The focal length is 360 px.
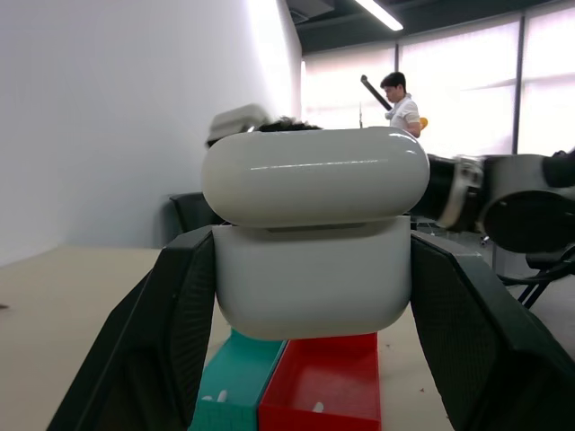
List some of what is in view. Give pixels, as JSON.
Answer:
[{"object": "person", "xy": [402, 109]}]

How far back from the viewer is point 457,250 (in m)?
0.080

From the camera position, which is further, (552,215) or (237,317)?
(552,215)

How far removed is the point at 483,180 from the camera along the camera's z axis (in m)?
0.285

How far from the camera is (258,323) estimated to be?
0.292 ft

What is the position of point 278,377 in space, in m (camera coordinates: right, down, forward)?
(-0.007, 0.124, 0.272)

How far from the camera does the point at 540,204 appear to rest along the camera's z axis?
0.849 feet

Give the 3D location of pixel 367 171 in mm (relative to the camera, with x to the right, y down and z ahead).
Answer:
(18, -10, 77)

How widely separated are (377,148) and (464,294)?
35 mm

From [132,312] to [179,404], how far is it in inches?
0.80

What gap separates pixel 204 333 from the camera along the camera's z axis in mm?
82

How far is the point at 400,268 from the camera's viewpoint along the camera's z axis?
87mm

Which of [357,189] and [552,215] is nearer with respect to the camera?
[357,189]

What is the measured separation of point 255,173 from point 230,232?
0.020 metres

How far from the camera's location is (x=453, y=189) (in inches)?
11.38

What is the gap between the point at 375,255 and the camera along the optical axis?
8.6 cm

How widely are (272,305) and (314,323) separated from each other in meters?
0.012
